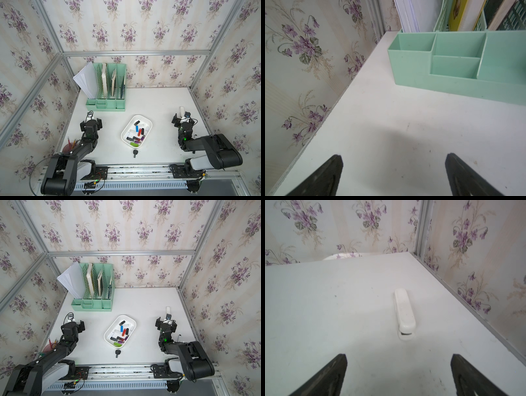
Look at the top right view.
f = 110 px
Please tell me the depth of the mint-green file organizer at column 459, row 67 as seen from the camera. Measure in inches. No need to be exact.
8 in
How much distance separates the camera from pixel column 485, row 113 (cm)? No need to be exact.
19 cm
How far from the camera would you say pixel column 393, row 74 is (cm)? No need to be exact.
25 cm
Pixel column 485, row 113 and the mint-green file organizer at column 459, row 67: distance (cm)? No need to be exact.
9 cm
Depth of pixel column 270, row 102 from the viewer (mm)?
218 mm
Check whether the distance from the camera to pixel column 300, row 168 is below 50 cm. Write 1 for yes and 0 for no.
1
